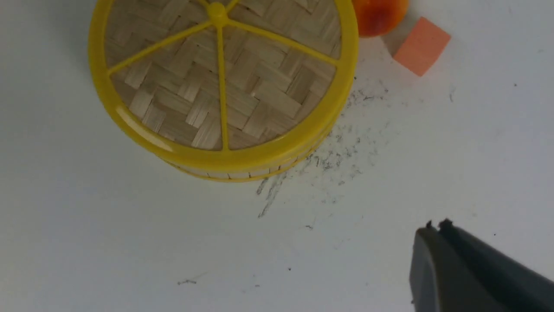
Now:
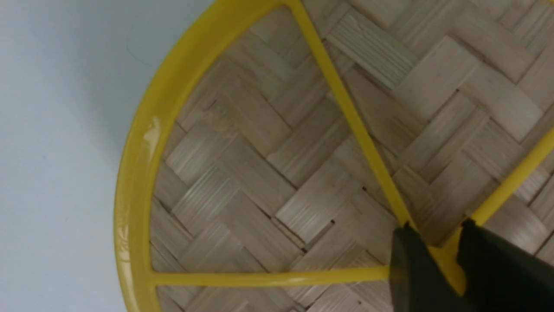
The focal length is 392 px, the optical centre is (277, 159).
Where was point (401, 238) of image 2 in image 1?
on the gripper
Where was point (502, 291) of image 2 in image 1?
on the gripper
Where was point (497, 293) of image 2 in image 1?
on the gripper
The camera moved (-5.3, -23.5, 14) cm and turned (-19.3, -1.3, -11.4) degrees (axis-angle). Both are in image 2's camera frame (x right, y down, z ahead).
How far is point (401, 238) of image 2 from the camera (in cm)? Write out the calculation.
In image 1: it moves with the camera, so can't triangulate
Depth ~ 11.0 cm
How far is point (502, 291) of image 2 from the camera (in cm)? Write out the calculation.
In image 1: it moves with the camera, so can't triangulate
Depth ~ 9.8 cm
